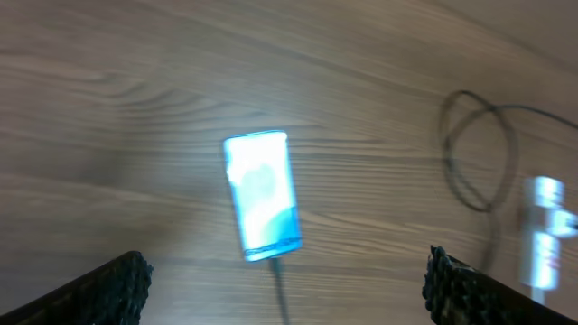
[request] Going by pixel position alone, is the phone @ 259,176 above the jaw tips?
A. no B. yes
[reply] B. yes
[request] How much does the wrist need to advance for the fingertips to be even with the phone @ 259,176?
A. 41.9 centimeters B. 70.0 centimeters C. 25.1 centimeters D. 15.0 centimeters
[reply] C. 25.1 centimeters
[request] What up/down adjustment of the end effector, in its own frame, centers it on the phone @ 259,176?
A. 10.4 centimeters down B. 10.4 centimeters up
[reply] A. 10.4 centimeters down
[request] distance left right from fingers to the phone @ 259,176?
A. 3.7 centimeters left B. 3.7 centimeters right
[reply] A. 3.7 centimeters left
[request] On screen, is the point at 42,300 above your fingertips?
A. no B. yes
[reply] A. no
